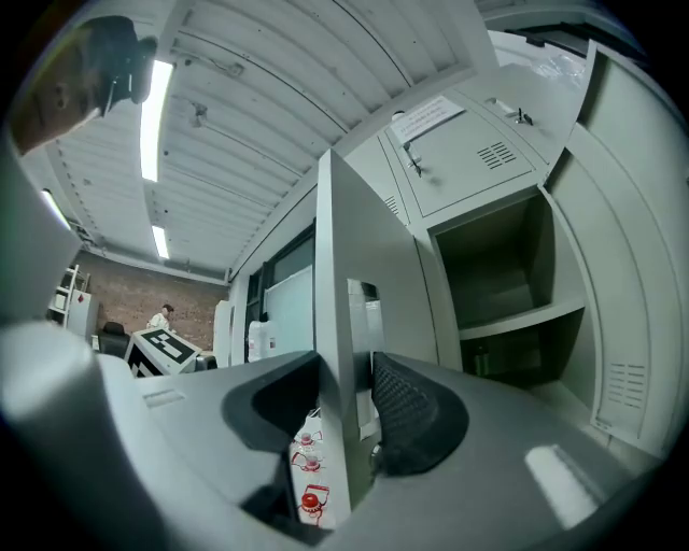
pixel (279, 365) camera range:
0.07 m.
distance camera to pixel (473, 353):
0.46 m.
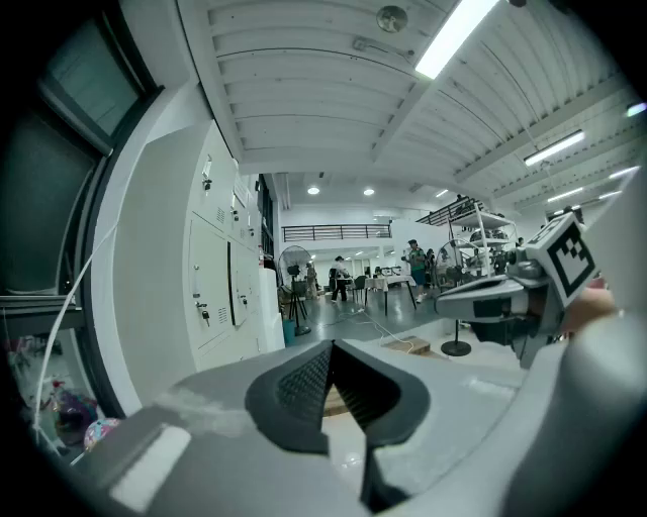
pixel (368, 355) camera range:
0.08 m.
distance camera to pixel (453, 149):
1.74 m.
